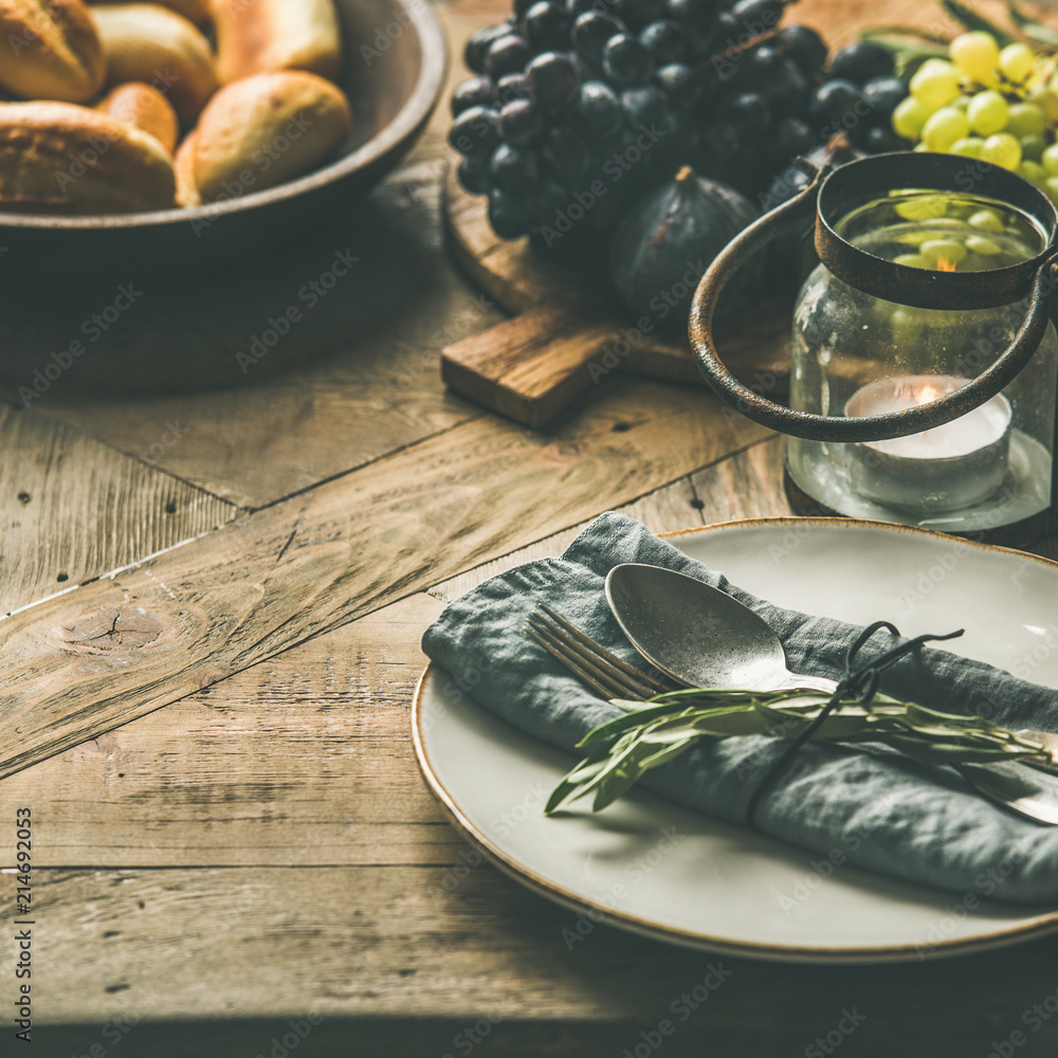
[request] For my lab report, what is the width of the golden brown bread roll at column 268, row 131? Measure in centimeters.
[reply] 4.6 centimeters
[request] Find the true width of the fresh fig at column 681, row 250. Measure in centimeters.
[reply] 5.8 centimeters
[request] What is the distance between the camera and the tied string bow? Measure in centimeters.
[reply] 46.3 centimeters
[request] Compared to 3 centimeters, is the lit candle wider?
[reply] yes
